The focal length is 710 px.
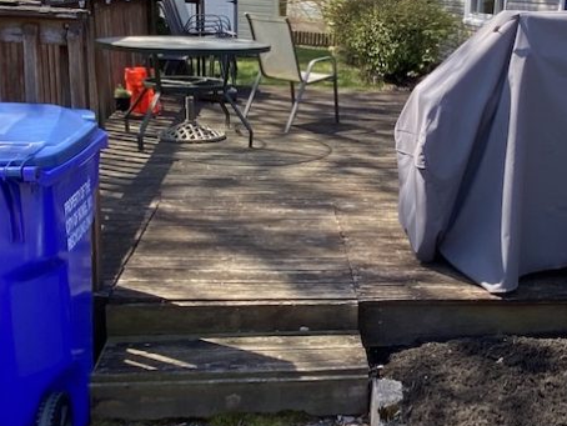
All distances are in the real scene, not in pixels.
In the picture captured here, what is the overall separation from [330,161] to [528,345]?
254 cm

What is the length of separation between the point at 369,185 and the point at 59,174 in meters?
2.56

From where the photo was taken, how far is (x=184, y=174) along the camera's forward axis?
4.43 meters

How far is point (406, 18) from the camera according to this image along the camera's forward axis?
939 centimetres

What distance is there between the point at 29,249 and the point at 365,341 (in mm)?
1342

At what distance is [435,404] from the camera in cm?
229

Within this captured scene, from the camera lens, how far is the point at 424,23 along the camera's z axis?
938cm

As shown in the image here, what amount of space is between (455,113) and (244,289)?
3.55 ft

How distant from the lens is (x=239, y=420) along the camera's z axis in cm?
248

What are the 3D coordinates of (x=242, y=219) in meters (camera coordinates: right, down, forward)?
(-0.19, 0.03, 3.63)

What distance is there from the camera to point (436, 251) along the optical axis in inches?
120

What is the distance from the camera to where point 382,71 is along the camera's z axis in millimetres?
9574

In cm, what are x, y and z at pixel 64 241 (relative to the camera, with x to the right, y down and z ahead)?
(-62, 8, 213)

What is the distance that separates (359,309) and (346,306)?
0.05m

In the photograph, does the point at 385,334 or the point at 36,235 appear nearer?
the point at 36,235

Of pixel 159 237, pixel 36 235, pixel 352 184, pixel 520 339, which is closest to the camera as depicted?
pixel 36 235

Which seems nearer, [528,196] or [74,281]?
[74,281]

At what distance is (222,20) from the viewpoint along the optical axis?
39.9 ft

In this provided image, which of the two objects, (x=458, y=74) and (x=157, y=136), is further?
(x=157, y=136)

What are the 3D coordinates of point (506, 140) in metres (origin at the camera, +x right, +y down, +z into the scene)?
(0.87, -0.28, 2.66)

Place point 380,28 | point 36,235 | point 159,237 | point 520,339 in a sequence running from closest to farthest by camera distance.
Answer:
point 36,235 < point 520,339 < point 159,237 < point 380,28

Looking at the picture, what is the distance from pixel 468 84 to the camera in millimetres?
2704

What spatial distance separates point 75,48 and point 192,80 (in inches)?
61.0
